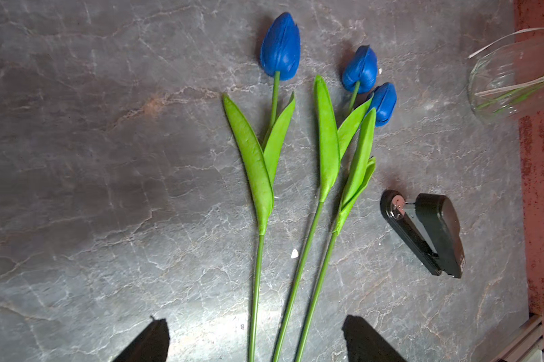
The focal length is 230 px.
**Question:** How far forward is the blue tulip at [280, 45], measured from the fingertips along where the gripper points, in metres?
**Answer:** Around 0.154 m to go.

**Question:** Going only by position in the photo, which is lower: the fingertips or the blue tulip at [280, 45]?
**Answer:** The fingertips are lower in the photo.

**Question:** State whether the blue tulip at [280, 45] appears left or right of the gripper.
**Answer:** right

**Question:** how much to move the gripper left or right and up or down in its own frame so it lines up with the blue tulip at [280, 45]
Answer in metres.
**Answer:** Go 0.019 m right and 0.110 m up.

